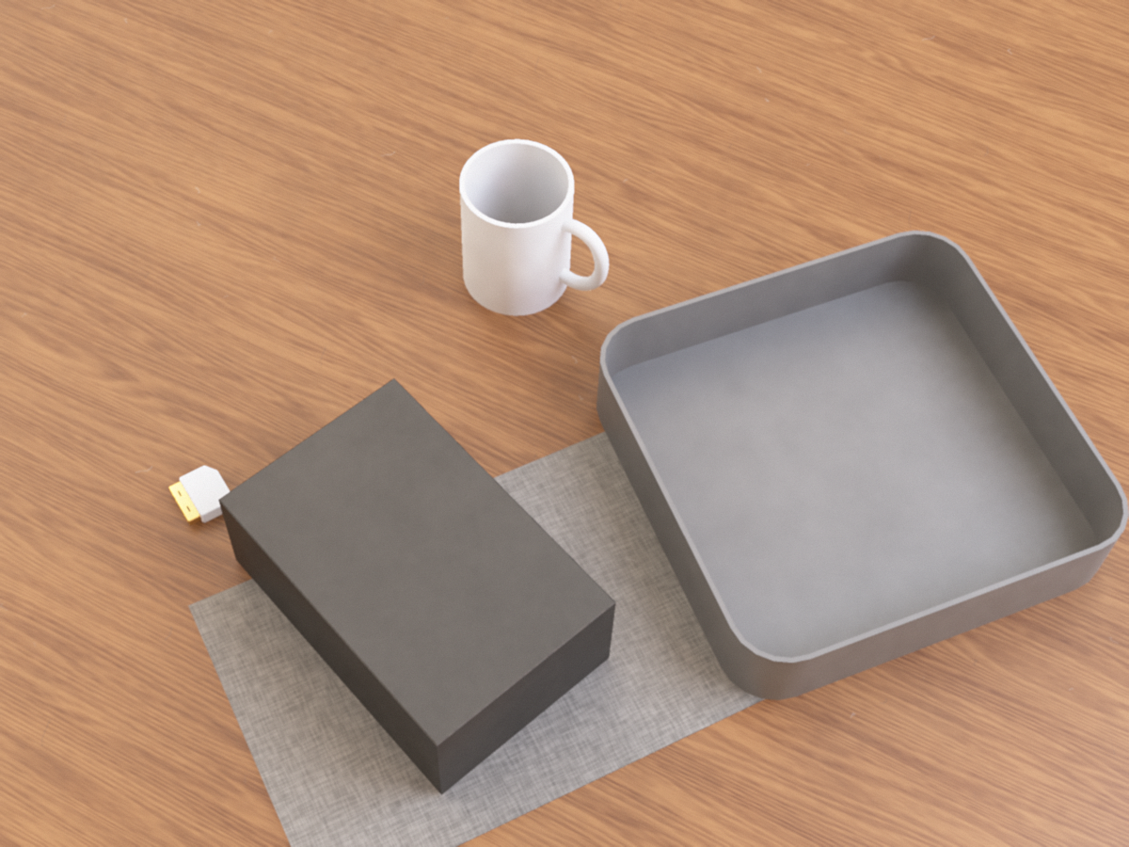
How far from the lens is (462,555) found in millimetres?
1051

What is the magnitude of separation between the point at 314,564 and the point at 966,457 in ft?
1.543

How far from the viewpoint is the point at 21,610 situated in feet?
3.663

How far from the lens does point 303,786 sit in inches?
41.59

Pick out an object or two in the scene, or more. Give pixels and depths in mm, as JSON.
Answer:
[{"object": "bin", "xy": [853, 461], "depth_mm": 1191}, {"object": "box", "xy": [419, 582], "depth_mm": 1040}]

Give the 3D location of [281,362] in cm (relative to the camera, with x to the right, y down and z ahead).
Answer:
(-20.6, -4.4, 122.7)

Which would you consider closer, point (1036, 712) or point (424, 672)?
point (424, 672)

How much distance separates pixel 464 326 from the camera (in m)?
1.249

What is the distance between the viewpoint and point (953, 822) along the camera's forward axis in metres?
1.057

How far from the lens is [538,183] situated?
124.0 centimetres

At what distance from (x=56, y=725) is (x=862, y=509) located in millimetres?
556

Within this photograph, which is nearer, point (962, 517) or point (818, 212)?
point (962, 517)

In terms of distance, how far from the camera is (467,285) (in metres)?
1.264

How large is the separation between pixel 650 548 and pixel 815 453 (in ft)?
0.464

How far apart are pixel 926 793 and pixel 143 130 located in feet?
2.573

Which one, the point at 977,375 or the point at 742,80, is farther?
the point at 742,80

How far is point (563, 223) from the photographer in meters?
1.190

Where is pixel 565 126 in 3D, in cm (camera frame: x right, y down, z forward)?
(0.1, -23.9, 135.6)
